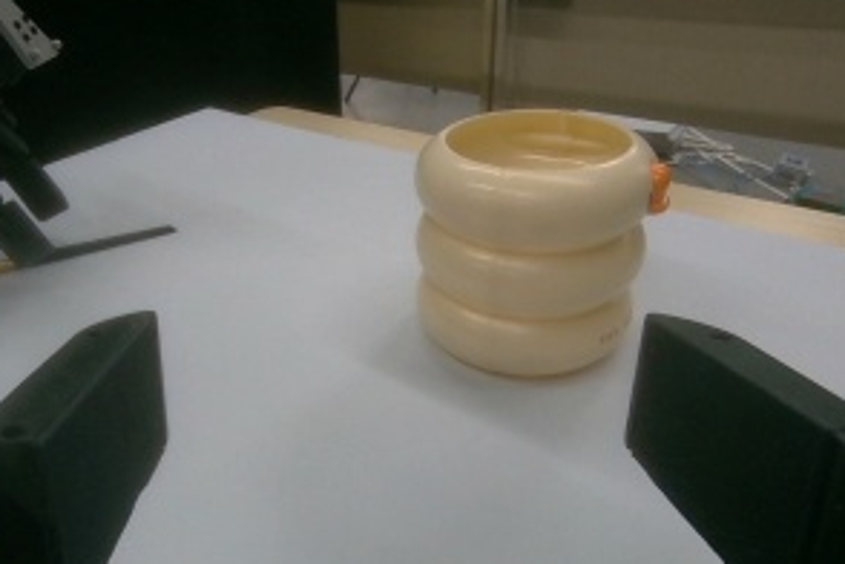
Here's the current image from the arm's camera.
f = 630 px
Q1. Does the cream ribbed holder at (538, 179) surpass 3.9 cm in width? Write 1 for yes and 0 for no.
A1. 1

